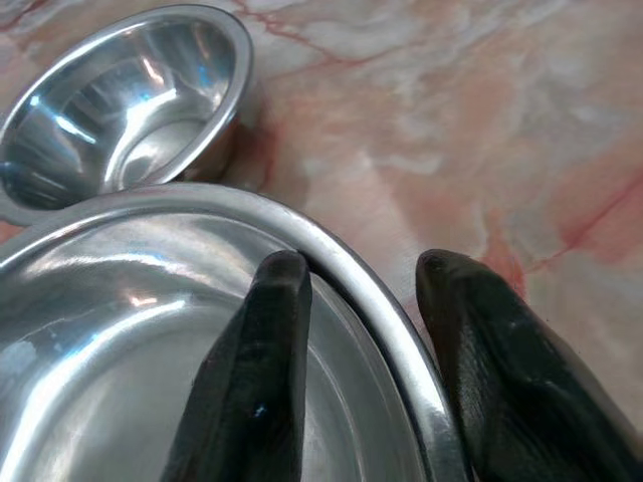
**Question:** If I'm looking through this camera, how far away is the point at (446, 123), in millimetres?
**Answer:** 171

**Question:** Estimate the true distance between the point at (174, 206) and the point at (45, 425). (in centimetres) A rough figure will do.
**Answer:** 9

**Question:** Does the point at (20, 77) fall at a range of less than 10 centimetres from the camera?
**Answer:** no

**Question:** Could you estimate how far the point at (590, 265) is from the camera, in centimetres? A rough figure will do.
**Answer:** 13

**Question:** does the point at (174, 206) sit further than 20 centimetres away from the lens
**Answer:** no

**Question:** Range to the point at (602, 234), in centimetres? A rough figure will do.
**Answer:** 13

